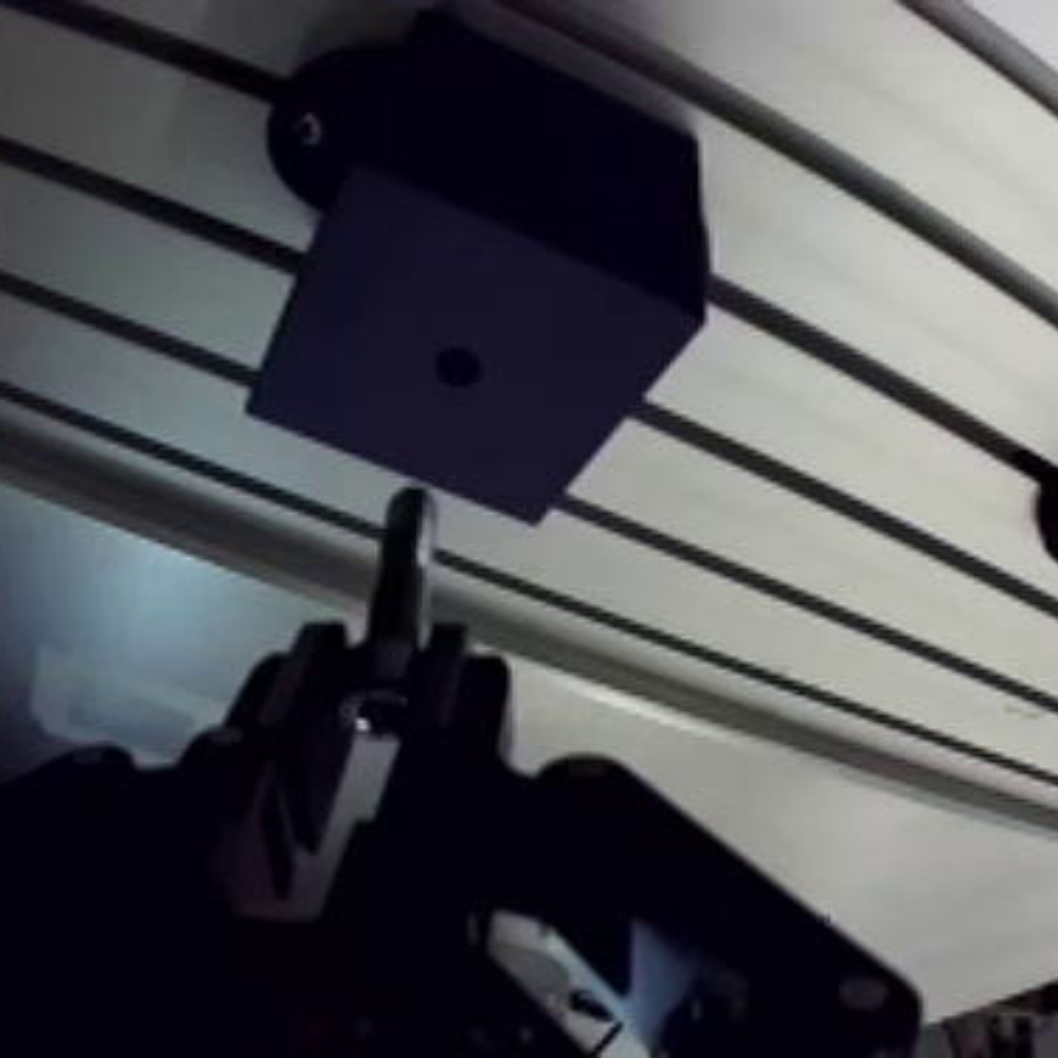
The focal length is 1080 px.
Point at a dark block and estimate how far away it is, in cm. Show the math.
Location: (496, 302)
Endpoints: (331, 208), (666, 363)
Size in pixels = sqrt((666 - 331)^2 + (363 - 208)^2) = 369 px
Real size: about 7.3 cm
Depth = focal length * real size / size in pixels = 1080 * 7.3 / 369 = 21.4 cm
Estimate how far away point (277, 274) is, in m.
0.288
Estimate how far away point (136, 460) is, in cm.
35.5
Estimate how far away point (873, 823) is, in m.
0.519
